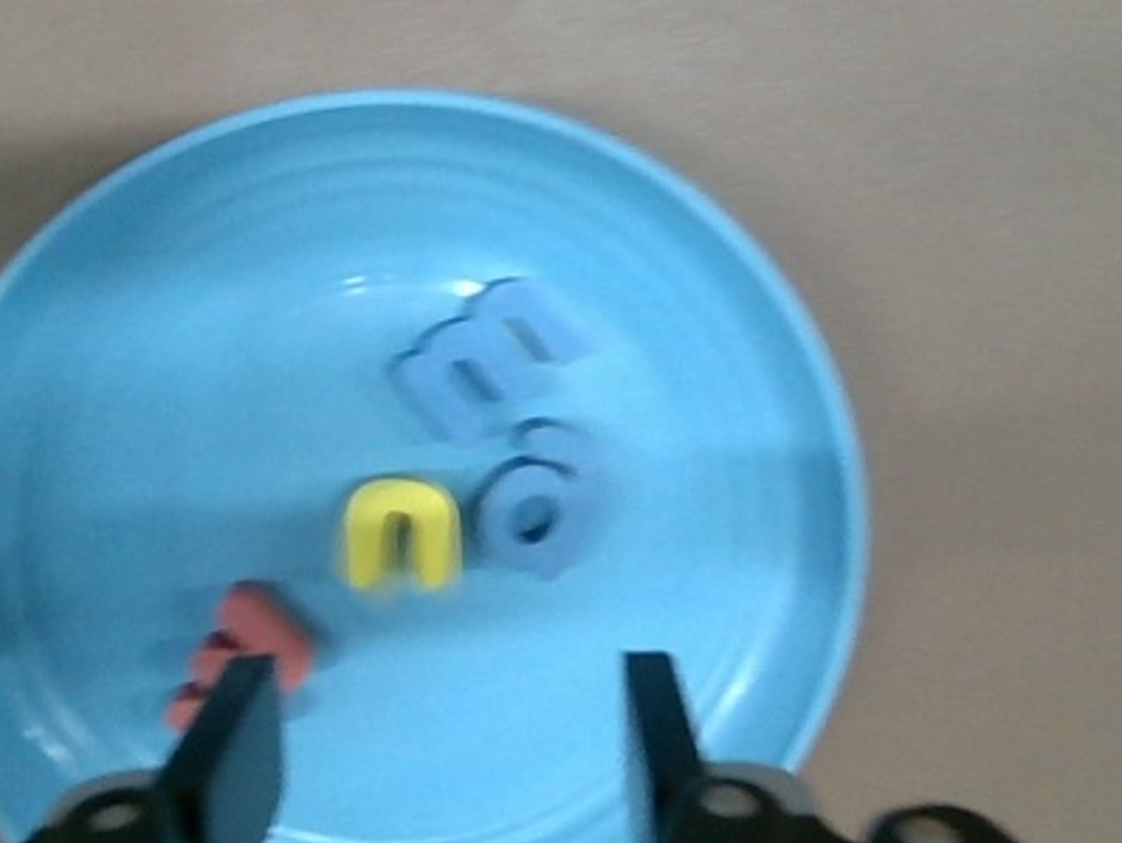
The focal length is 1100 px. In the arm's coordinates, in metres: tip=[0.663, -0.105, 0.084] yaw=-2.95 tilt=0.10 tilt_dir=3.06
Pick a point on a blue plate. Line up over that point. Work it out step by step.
Blue plate: pixel (156, 418)
Going straight down, the gripper lands at: (437, 531)
Offset right in the picture ≈ -0.059 m
Offset up in the picture ≈ 0.025 m
Picture right, in the arm's axes = (cos(yaw), sin(yaw)) = (cos(-2.95), sin(-2.95)) = (-0.982, -0.190)
Picture up, in the arm's axes = (-sin(yaw), cos(yaw)) = (0.190, -0.982)
Move = offset right · picture right + offset up · picture up = -0.059 · (-0.982, -0.190) + 0.025 · (0.190, -0.982) = (0.063, -0.013) m
New position = tip + move = (0.663, -0.105) + (0.063, -0.013) = (0.726, -0.118) m
Distance to move = √(0.063² + (-0.013)²) = 0.064 m
Lined up before moving (within 0.02 m)? 0.064 ≥ 0.02, so no
